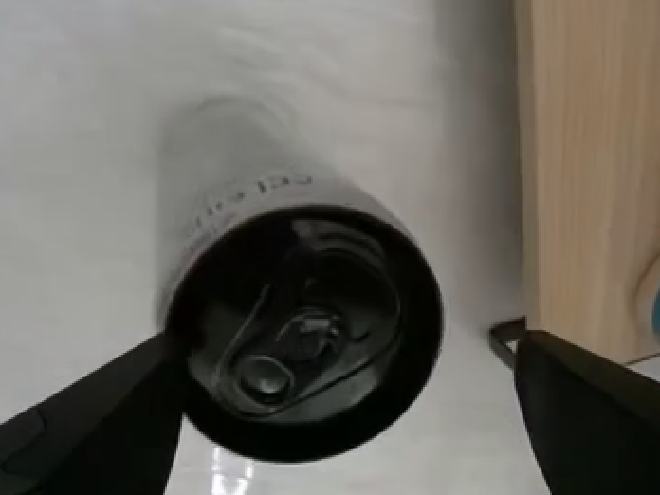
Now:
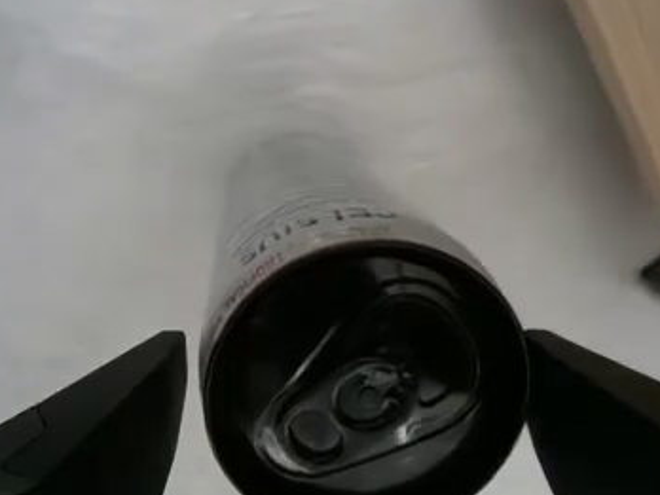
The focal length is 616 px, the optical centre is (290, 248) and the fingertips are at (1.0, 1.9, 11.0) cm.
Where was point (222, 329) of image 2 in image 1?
[182, 279]
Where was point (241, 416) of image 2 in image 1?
[198, 366]
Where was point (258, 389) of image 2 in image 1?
[212, 339]
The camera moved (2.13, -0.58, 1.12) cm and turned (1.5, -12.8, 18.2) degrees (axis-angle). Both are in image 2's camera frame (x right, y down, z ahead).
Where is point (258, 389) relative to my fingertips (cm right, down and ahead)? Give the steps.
In image 1: (212, 339)
Lens distortion: small
Without the rotation = (212, 339) rotated by (-1.5, 12.8, -18.2) degrees = (383, 354)
Disparity in x = 383 - 258 = 125 px
Pixels from centre = 383 - 290 = 93 px
Depth = (focal length * move right - pixels from centre * move ahead) / disparity = (616 * 2.13 - 93 * 1.12) / 125 = (1312.08 - 104.16) / 125 = 1207.92 / 125 = 9.7 cm
Right of the camera = (x - centre x) * depth / focal length = (258 - 290) * 9.7 / 616 = -0.5 cm
Down from the camera = (y - centre y) * depth / focal length = (389 - 248) * 9.7 / 616 = 2.2 cm
From the fingertips = (right, down, depth) - fingertips = (-0.5, 2.2, 9.7) - (1.0, 1.9, 11.0) = (-1.5, 0.3, -1.3) cm
Between the fingers? yes
